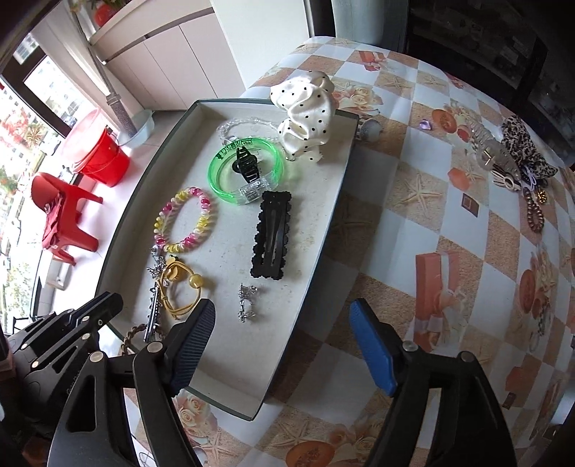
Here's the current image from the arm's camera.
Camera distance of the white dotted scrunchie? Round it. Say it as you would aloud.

sixteen centimetres

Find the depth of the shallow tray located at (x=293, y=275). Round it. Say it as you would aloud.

nineteen centimetres

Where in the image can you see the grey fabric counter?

not in the image

